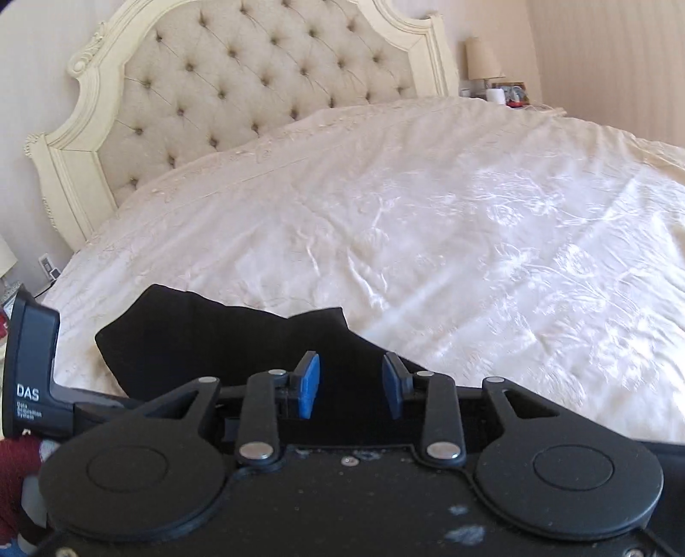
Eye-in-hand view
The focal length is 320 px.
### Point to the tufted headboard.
<257, 64>

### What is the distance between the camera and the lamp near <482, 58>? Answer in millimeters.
Depth: 1261 millimeters.

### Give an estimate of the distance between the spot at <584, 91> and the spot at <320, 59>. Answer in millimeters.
Looks like 1586 millimeters.

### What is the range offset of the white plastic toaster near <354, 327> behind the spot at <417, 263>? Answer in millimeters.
I can't spot any white plastic toaster.

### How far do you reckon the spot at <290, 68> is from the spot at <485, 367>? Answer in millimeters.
Looks like 1197 millimeters.

